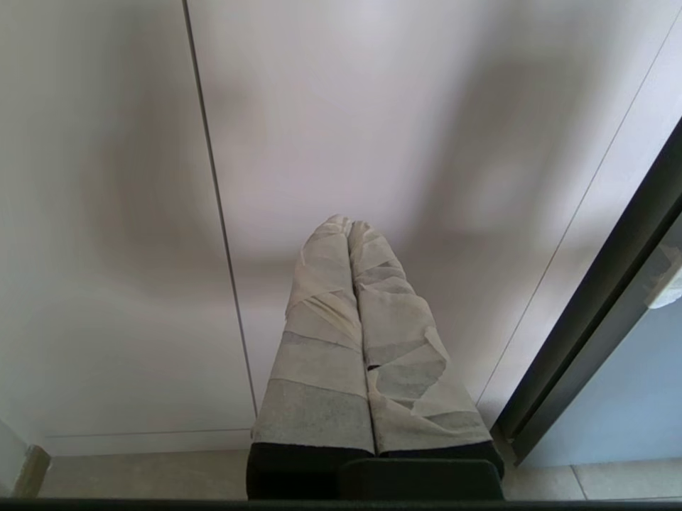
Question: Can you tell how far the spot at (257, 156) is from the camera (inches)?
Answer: 19.6 in.

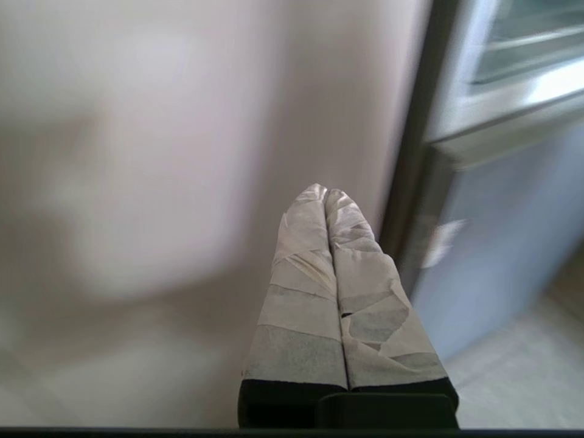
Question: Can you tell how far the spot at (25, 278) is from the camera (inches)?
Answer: 14.6 in.

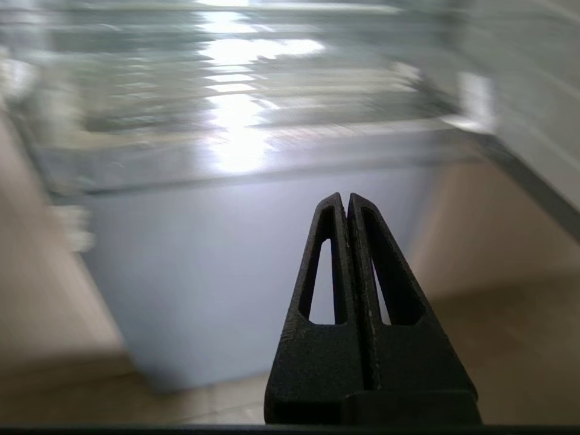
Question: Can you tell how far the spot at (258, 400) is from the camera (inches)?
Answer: 39.3 in.

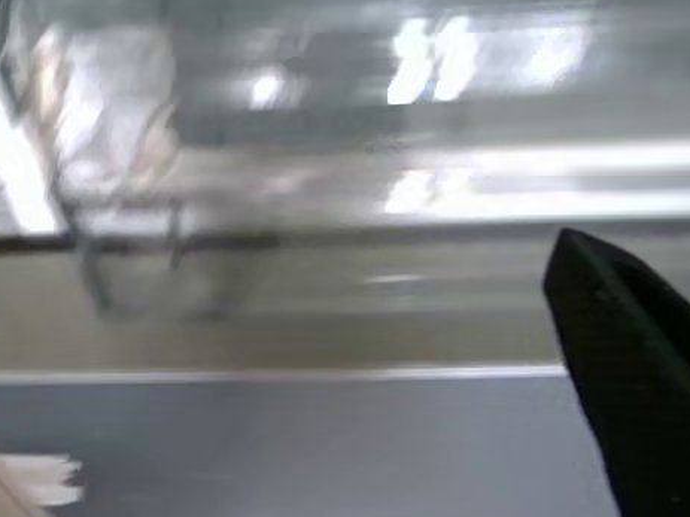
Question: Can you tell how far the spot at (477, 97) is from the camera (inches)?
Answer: 15.1 in.

